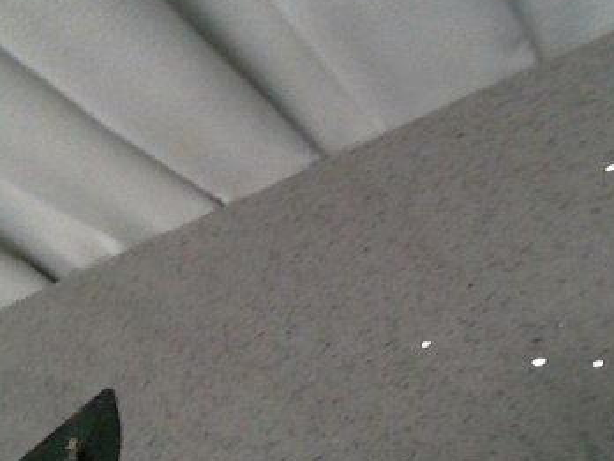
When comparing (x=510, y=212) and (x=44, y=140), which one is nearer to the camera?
(x=510, y=212)

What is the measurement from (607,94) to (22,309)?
1.493 ft

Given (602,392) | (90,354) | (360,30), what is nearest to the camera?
(602,392)

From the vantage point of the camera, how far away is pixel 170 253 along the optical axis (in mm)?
487

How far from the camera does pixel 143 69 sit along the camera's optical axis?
37.0cm

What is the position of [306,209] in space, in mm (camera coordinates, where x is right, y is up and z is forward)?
(-1, 13, 431)

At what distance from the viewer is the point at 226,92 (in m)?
0.400

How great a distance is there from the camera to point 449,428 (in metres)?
0.314

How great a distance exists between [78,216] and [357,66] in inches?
9.11

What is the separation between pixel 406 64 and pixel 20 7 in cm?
19.6

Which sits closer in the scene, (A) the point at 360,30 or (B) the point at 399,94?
(A) the point at 360,30

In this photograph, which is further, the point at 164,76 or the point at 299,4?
the point at 164,76

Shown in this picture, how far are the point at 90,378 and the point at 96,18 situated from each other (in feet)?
0.811

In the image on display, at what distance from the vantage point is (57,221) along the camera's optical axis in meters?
0.506

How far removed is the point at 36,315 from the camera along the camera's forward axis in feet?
1.799

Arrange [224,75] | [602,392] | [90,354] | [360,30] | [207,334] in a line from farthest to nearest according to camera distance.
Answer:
1. [90,354]
2. [207,334]
3. [224,75]
4. [360,30]
5. [602,392]

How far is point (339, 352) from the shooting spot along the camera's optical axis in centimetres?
36.8

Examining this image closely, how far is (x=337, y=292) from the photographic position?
387mm

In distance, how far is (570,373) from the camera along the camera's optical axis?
0.295 meters

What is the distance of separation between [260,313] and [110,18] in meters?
0.181

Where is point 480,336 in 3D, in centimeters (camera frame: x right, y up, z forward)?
(8.1, -4.9, 32.6)

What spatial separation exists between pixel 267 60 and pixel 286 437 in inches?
8.16

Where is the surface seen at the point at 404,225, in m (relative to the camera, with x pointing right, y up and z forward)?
(0.053, 0.003, 0.382)
